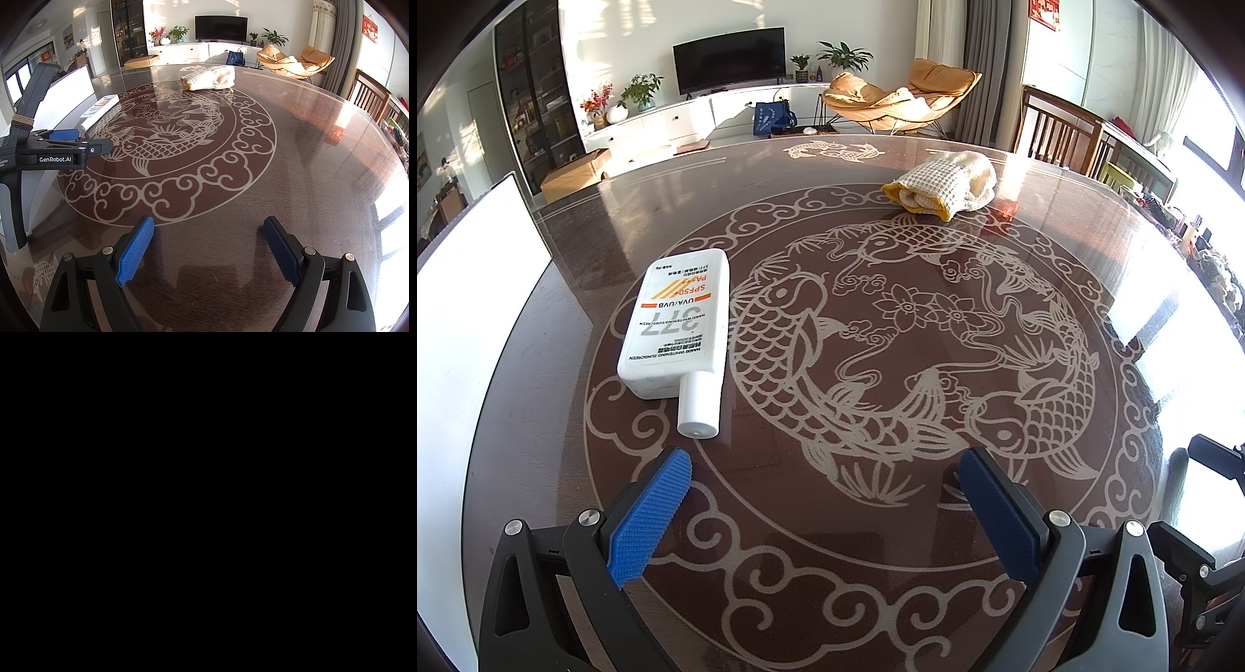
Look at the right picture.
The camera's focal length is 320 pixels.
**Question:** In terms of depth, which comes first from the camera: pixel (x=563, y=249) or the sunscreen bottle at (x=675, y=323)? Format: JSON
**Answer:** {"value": "sunscreen bottle at (x=675, y=323)"}

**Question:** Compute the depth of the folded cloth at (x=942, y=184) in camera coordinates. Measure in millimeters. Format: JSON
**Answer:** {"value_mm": 193}

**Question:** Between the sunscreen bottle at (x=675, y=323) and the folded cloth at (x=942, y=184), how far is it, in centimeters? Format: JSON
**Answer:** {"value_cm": 19.8}

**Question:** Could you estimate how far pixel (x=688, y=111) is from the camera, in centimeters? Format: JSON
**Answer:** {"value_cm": 177.5}

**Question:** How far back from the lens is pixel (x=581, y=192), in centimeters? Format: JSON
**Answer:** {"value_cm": 31.8}

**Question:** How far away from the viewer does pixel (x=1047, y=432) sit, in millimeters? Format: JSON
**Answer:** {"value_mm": 117}

